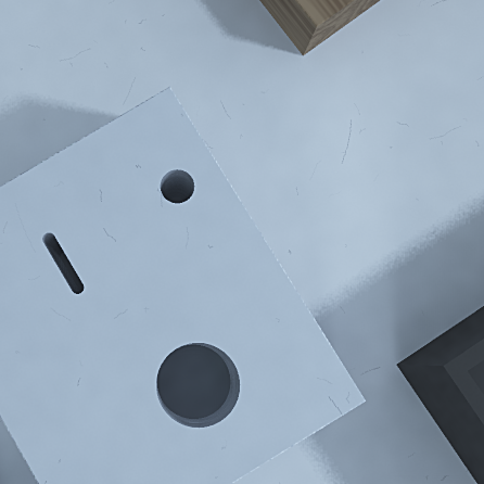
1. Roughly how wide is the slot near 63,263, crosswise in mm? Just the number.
5
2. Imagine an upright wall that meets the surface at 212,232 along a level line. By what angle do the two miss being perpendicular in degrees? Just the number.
0
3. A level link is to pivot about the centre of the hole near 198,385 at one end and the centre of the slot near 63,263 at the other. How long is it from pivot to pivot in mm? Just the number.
70
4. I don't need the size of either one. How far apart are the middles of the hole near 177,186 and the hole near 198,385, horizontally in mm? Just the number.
77
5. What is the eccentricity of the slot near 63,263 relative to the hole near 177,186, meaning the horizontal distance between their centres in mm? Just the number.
54
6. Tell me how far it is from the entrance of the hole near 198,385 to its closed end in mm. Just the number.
54
